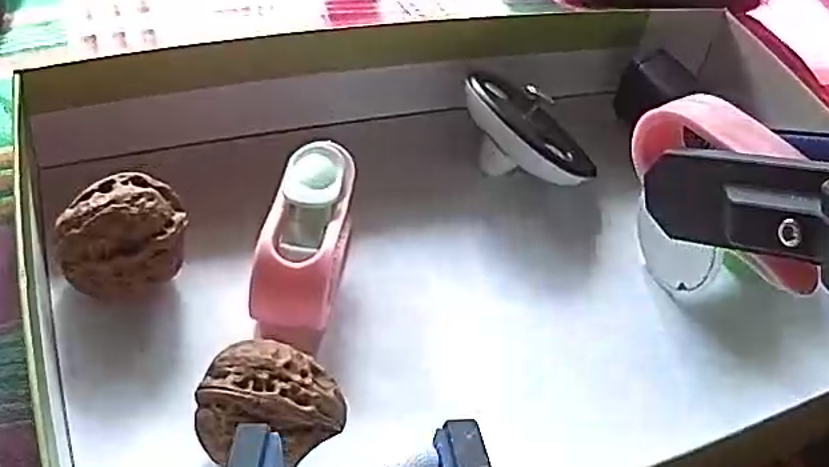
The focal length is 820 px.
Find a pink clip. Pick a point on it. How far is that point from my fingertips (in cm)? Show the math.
Where the fingertips would meet: at (350, 453), depth ≈ 13.1 cm
Pink clip: at (296, 268), depth ≈ 18.3 cm
Ahead = object depth - fingertip depth = 18.3 - 13.1 = 5.2 cm
Right of the fingertips ≈ -1.2 cm
Down from the fingertips ≈ -2.8 cm
Straight-line distance = √(ahead² + right² + down²) = √(5.2² + (-1.2)² + (-2.8)²) = 6.0 cm
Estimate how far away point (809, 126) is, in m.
0.242
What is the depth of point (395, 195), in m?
0.233
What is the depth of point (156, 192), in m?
0.189
